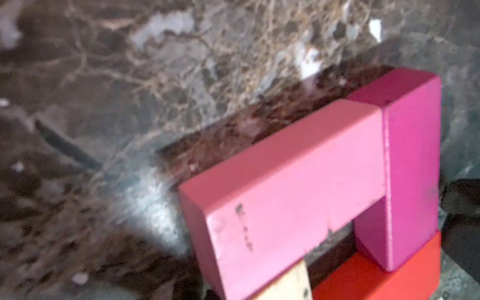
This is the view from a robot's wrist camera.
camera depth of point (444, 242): 148 mm
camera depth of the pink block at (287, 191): 88 mm
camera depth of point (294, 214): 91 mm
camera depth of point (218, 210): 77 mm
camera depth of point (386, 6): 114 mm
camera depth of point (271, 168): 84 mm
